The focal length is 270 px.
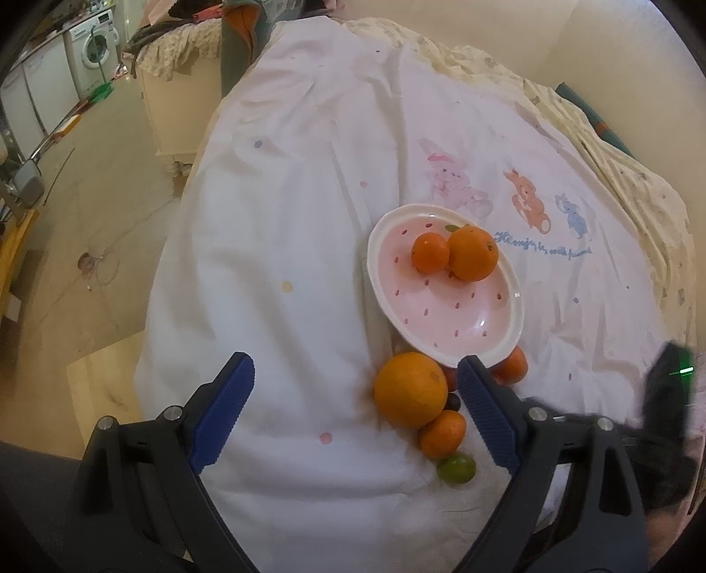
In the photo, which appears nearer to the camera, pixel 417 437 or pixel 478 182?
pixel 417 437

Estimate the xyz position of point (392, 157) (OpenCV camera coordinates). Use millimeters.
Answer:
(52, -175, 348)

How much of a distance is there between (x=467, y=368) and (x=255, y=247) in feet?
0.619

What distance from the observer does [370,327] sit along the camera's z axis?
237 millimetres

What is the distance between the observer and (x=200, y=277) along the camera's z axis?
0.203m

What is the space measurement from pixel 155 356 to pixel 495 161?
22.88 inches

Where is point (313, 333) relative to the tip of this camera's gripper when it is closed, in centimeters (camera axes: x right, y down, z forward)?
(-3.2, 0.5, 8.2)

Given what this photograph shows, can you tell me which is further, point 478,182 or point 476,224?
point 478,182

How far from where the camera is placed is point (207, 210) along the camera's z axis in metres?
0.235

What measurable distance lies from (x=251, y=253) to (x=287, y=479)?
0.183m

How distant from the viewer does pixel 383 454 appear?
0.616 feet

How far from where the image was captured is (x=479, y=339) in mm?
265

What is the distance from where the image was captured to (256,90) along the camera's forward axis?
317 millimetres

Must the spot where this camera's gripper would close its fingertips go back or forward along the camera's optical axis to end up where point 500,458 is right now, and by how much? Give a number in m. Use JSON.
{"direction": "back", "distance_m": 0.068}

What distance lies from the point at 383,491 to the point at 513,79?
1.446 m

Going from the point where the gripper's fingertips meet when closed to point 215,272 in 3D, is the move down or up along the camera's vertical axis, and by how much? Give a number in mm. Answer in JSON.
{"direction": "up", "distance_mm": 43}

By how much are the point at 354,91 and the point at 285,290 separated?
16.17 inches

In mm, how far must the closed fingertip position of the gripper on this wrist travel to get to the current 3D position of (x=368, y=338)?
103

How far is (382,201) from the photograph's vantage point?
0.312 metres

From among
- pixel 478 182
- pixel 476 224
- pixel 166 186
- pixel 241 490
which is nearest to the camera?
pixel 241 490

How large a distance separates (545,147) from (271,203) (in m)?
0.767

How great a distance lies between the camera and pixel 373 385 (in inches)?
8.51

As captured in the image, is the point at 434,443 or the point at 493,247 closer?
the point at 434,443

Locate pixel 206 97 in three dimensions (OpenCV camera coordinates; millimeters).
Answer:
(-409, -510, 535)

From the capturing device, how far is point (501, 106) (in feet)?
2.012

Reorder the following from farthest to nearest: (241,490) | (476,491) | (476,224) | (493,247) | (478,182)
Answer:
1. (478,182)
2. (476,224)
3. (493,247)
4. (476,491)
5. (241,490)

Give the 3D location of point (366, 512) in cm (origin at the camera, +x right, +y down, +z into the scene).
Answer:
(0.8, 17.9, 15.5)
